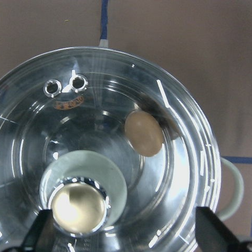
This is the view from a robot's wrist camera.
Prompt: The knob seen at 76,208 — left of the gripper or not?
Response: yes

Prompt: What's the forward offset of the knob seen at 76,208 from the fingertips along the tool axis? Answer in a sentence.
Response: Projected onto the approach axis, the distance from the fingertips to the knob seen at 76,208 comes to 1.1 centimeters.

